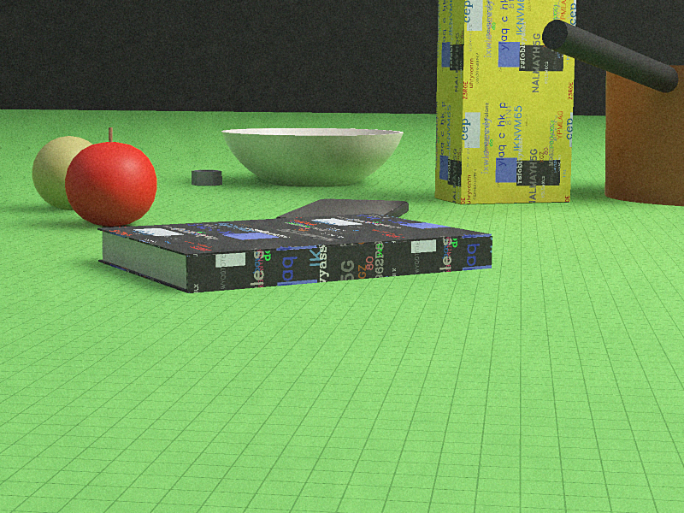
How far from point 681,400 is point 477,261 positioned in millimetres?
292

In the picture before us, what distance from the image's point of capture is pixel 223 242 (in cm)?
66.6

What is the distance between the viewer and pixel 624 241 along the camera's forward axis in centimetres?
83.6

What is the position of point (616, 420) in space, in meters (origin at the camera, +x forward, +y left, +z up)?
(0.396, -0.083, -0.050)

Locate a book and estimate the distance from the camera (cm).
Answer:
(291, 250), 64.8 cm

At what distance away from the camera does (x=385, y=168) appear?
1.512 metres

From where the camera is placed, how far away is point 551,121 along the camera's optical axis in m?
1.085

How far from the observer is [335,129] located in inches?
53.24

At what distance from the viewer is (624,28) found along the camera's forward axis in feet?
12.448

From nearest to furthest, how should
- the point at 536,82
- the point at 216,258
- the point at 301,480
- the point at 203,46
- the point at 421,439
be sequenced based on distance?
the point at 301,480 → the point at 421,439 → the point at 216,258 → the point at 536,82 → the point at 203,46

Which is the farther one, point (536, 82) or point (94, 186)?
point (536, 82)

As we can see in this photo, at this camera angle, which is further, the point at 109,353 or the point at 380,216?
the point at 380,216

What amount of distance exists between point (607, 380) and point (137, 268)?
1.015 feet

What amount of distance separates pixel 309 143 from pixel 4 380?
2.507 feet

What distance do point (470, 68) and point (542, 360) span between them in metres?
0.610

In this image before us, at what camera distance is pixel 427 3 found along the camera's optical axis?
3.861 meters

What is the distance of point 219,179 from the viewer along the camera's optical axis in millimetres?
1248

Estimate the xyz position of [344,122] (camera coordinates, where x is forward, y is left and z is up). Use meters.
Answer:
(3.066, -0.007, 0.315)
